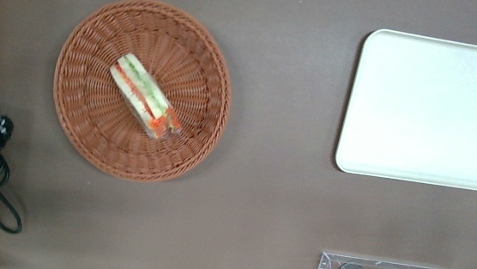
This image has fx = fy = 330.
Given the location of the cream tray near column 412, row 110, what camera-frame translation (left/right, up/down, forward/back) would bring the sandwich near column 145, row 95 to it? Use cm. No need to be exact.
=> Right 49 cm, down 1 cm, forward 8 cm
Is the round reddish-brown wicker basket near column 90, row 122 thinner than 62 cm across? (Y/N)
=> Y
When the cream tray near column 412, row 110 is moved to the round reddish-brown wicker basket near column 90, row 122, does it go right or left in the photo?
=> Left
